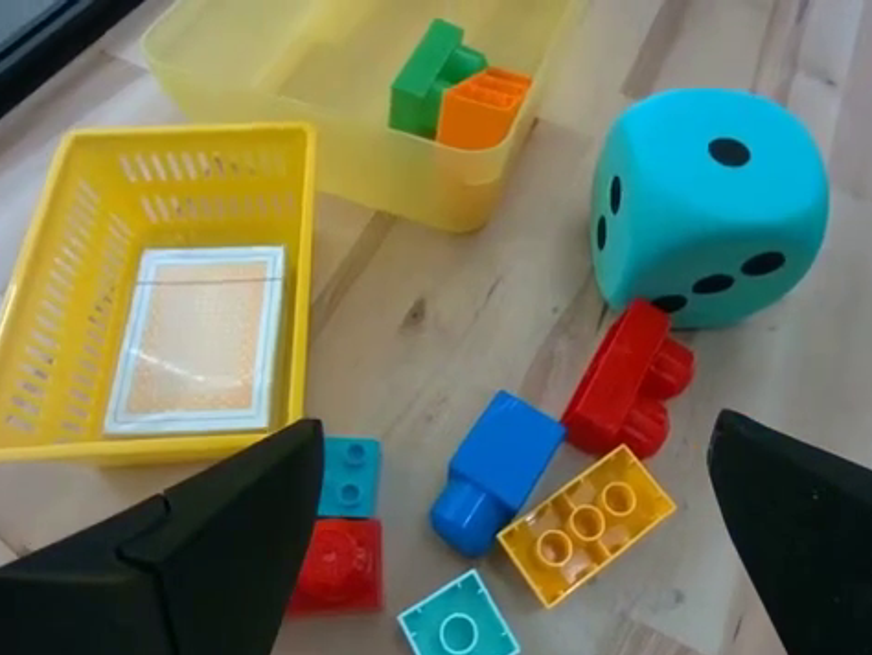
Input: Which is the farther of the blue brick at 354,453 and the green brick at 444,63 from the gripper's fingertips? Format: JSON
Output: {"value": "green brick"}
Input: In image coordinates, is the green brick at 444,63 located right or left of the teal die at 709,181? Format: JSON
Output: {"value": "left"}
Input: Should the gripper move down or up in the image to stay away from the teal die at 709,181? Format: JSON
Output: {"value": "down"}
